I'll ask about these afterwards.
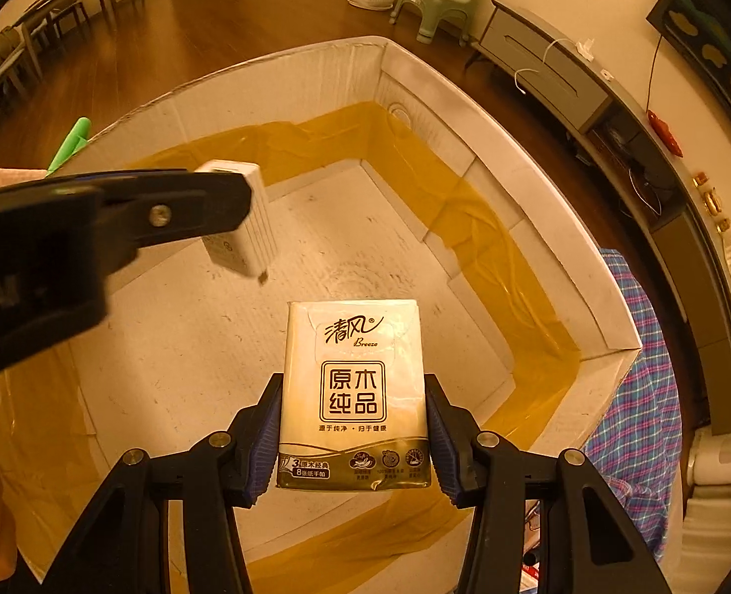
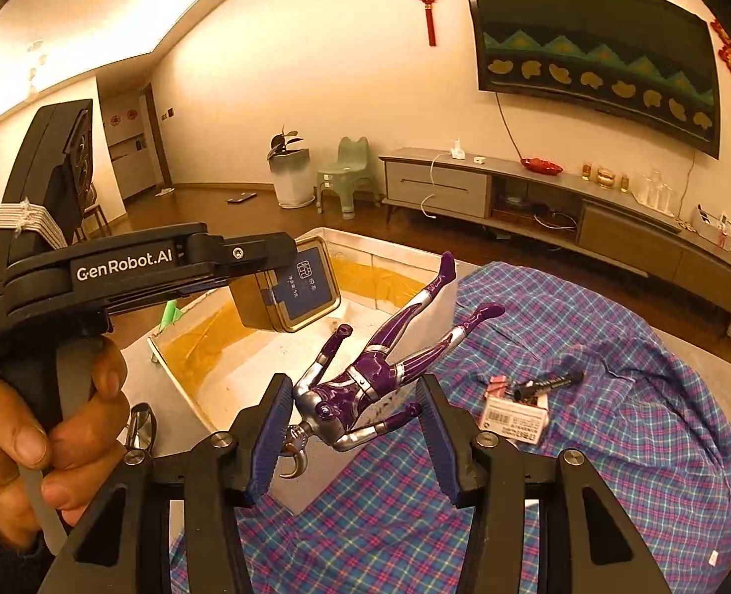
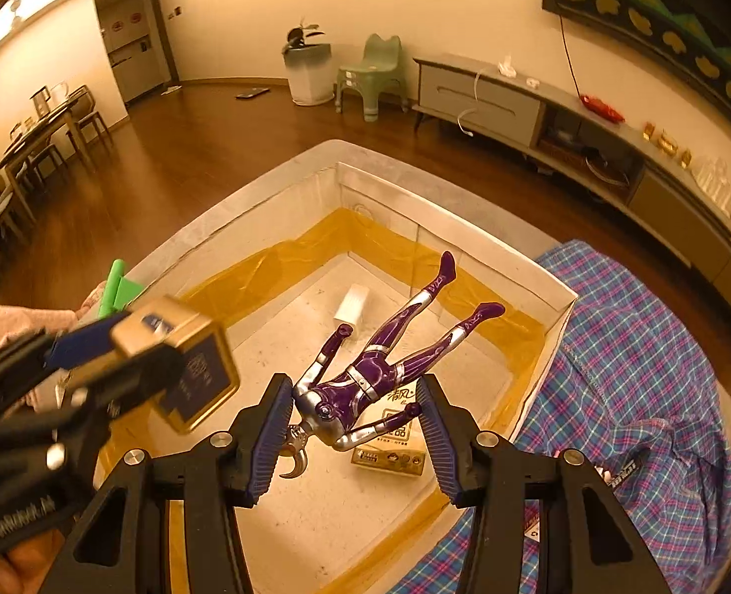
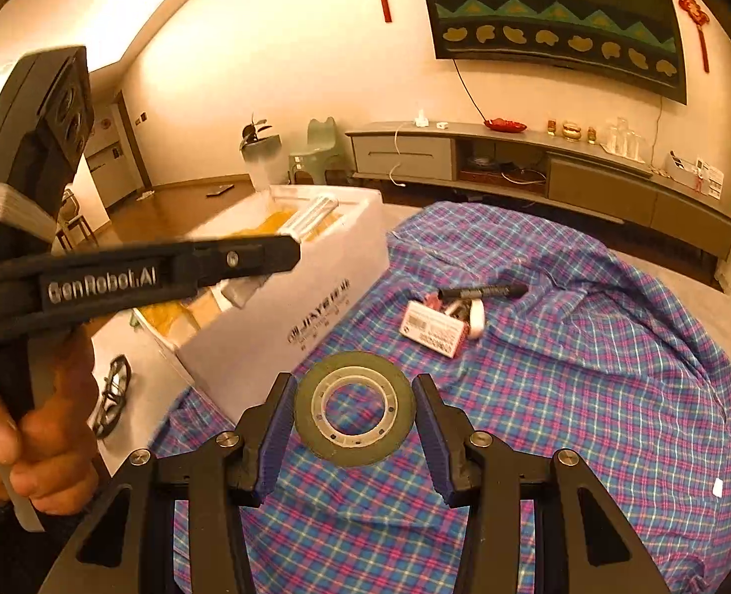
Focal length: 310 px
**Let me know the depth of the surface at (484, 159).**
147.7 cm

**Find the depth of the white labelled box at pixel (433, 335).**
31.5 cm

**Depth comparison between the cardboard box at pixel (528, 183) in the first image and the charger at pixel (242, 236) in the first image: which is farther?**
the cardboard box

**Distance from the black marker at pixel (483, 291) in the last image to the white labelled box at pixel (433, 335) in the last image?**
8.5 cm

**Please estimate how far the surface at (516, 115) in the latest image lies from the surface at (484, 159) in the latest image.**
34.5 cm

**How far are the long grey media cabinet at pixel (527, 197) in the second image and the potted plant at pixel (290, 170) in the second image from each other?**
166.3 cm

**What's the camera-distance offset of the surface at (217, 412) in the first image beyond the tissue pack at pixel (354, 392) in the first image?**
7.1 cm

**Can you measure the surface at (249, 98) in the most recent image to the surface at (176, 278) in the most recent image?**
284.9 cm

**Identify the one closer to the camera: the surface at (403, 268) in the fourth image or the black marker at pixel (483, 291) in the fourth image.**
the black marker at pixel (483, 291) in the fourth image

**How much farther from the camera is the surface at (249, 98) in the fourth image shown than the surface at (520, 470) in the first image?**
206.7 cm

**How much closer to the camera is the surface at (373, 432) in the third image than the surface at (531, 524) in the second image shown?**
8.3 cm

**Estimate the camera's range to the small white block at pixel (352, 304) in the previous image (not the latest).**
27.3 cm

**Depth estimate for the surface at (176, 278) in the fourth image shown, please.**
7.7 cm

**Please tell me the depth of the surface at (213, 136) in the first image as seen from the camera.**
13.9 cm

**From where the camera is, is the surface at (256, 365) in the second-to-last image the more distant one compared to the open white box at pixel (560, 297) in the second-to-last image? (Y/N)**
Y

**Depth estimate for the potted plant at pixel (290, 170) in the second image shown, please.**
213.5 cm

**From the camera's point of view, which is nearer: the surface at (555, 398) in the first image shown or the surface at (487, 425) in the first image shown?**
the surface at (555, 398) in the first image shown

